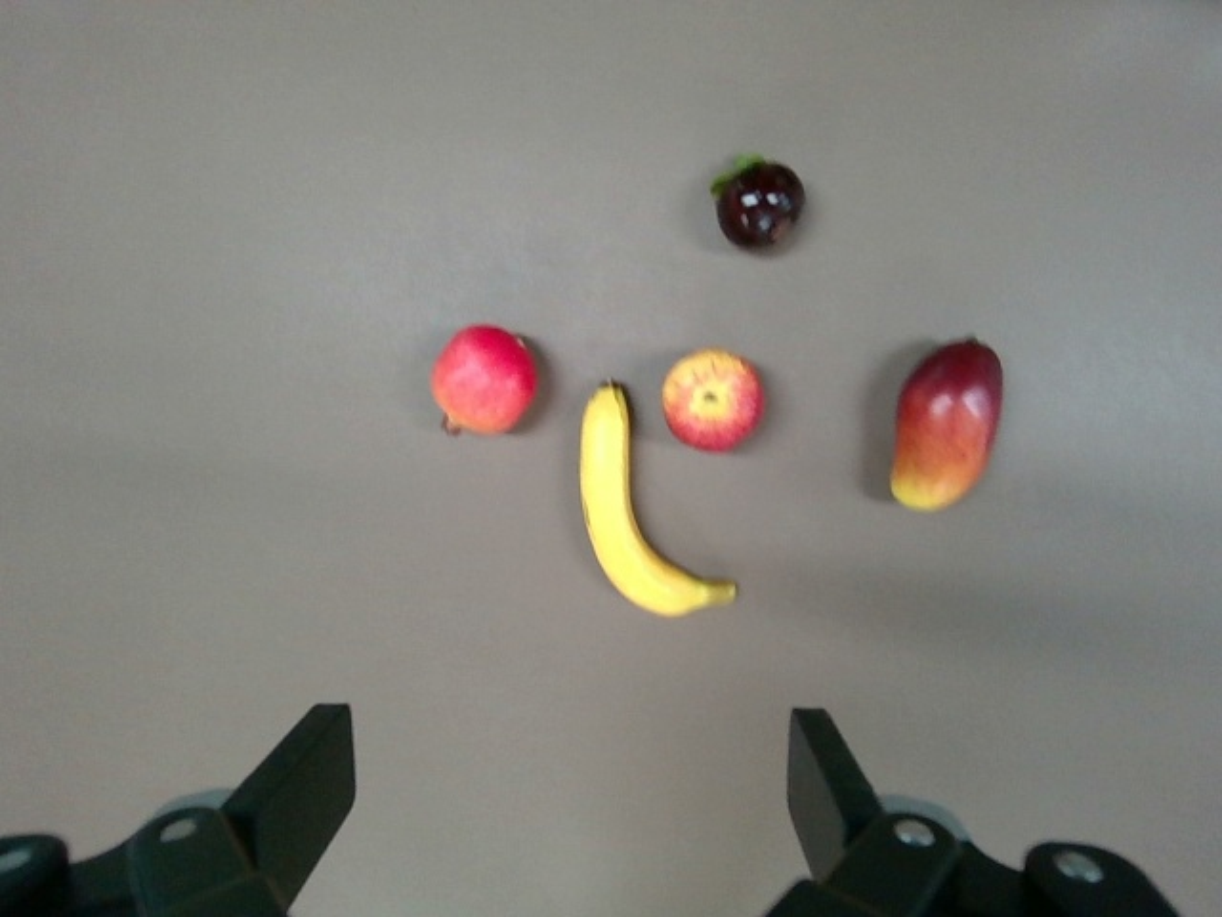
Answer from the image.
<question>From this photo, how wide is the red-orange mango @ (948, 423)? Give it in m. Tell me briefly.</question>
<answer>A grasp on the red-orange mango @ (948, 423) requires a jaw opening of about 0.064 m.</answer>
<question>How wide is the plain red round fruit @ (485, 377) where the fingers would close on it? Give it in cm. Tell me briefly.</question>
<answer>To fit around the plain red round fruit @ (485, 377), the fingers should spread 7.8 cm.</answer>
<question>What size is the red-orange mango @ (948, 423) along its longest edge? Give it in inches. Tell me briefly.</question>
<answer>The longest side of the red-orange mango @ (948, 423) is approximately 4.7 in.</answer>
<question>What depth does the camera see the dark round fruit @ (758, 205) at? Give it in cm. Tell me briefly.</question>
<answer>The z-distance from the camera to the dark round fruit @ (758, 205) is 50.0 cm.</answer>
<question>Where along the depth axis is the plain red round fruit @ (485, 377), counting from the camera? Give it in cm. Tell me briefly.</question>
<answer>The camera sees the plain red round fruit @ (485, 377) at a depth of 52.2 cm.</answer>
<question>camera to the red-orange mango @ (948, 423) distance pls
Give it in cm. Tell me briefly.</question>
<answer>The distance between the lens and the red-orange mango @ (948, 423) is 49.6 cm.</answer>
